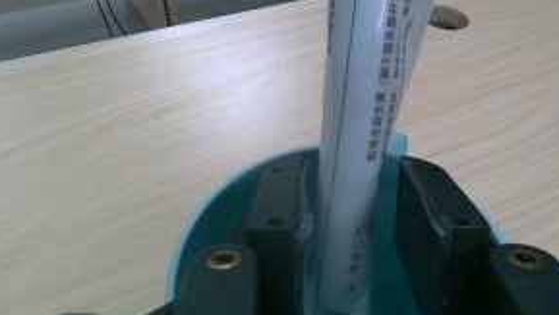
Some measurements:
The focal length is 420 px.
Operator: how far apart the surface at (513, 47) and the surface at (28, 93)
Answer in millimetres. Use a full sentence.
Robot: The segment joining the surface at (513, 47) and the surface at (28, 93) has a length of 395mm.
Operator: Find the distance between the surface at (18, 57) and the camera. Answer in millimetres. Use a full sentence.
Robot: The depth of the surface at (18, 57) is 1494mm.
Operator: Which object, the surface at (167, 109) or the surface at (89, 22), has more distance to the camera? Use a full sentence.
Robot: Out of the surface at (167, 109) and the surface at (89, 22), the one further from the camera is the surface at (89, 22).
